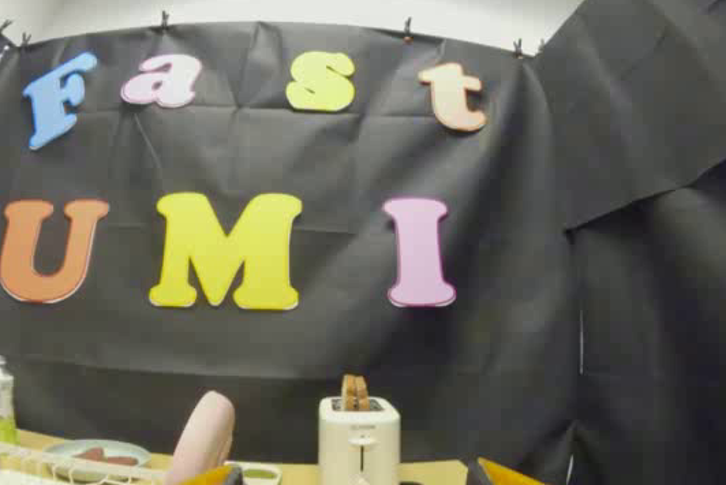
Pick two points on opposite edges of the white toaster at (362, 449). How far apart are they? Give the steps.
Actual size: about 11.8 cm
Edge pixels: (318, 449), (399, 449)
Apparent size = 399 - 318 = 81 px
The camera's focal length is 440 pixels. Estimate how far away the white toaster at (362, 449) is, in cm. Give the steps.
Distance = focal length * actual size / apparent size = 440 * 11.8 / 81 = 64.1 cm
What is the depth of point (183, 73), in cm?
99.7
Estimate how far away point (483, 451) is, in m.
0.98
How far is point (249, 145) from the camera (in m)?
1.00
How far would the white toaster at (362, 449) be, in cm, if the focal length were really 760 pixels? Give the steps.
Distance = focal length * actual size / apparent size = 760 * 11.8 / 81 = 110.7 cm
